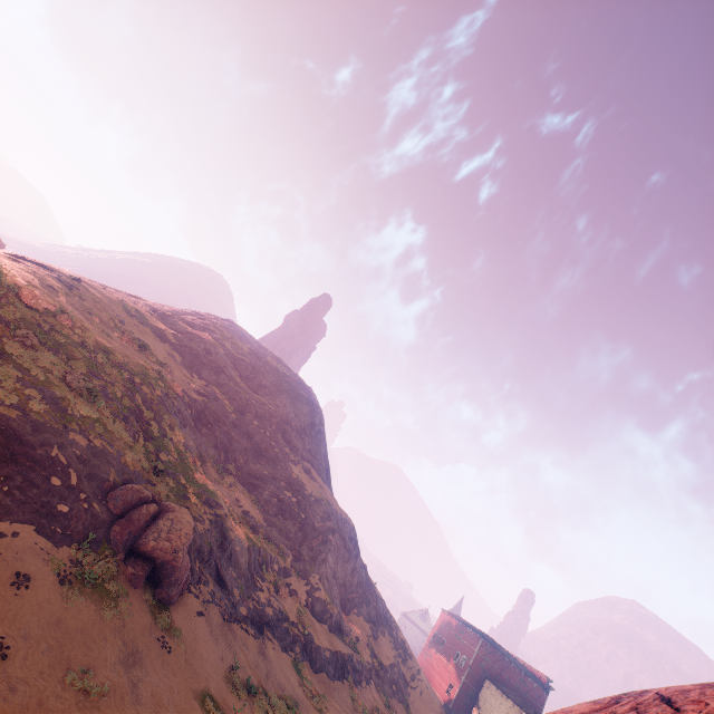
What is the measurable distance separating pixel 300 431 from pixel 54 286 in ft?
109

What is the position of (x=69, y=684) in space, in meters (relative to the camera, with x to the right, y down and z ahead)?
(-7.95, 9.06, 9.88)

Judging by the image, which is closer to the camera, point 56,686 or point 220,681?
point 56,686

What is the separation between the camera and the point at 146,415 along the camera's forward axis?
2361cm

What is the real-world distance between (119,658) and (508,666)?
63413 mm

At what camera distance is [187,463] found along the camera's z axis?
2516 centimetres

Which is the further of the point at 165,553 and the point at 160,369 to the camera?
the point at 160,369

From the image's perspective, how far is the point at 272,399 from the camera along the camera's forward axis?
166ft

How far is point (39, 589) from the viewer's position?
38.3ft

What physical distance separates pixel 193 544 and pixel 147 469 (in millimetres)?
5018

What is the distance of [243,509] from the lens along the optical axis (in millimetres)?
29578

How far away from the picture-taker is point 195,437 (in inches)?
1225

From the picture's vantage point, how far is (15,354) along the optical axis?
54.6 ft

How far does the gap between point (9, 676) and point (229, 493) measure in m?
21.5

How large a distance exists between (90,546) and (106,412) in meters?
7.79

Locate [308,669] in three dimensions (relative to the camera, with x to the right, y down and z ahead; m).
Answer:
(-3.19, 20.60, 23.50)

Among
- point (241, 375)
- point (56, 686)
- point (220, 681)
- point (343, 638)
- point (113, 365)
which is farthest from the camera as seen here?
point (241, 375)

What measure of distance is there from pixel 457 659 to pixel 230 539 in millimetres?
53880

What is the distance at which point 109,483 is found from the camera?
667 inches

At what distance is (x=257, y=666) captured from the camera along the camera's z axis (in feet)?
62.0

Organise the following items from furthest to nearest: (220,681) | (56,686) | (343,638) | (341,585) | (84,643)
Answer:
(341,585) → (343,638) → (220,681) → (84,643) → (56,686)

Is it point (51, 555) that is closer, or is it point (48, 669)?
point (48, 669)

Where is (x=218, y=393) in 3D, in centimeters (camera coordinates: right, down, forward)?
(-1547, 404, 3975)
